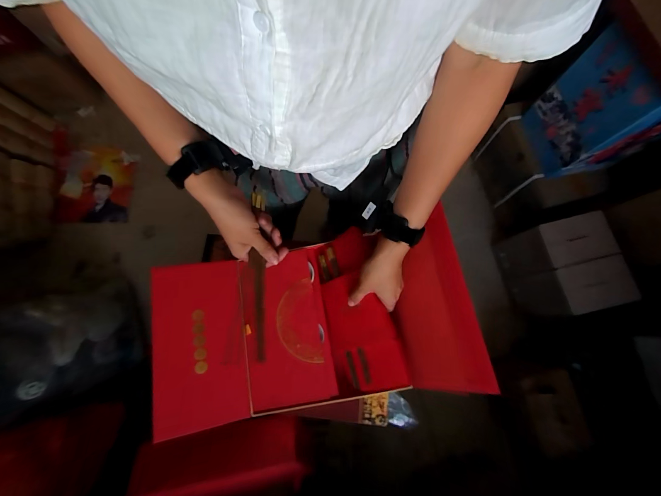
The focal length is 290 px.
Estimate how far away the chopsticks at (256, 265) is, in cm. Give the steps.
Edge pixels: (257, 191), (256, 359)
Real size ≈ 24.5 cm
Size in the image = √((257 - 256)² + (359 - 191)²) = 168 px
Distance = focal length · real size / size in the image = 290 · 24.5 / 168 = 42.3 cm
